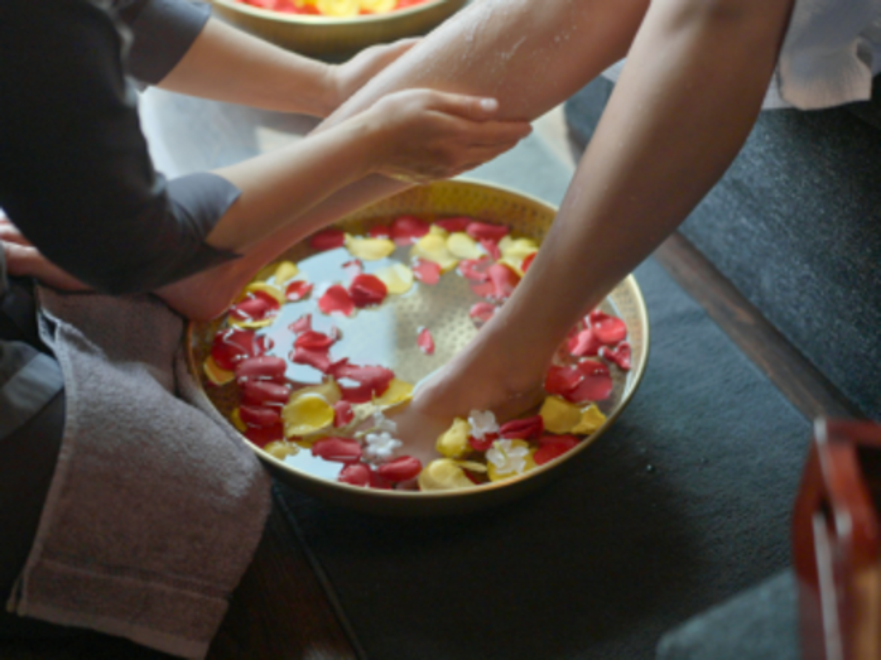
How far does the bowl of petals near column 393, row 342 extend at its longest?
=> 41.7 centimetres.
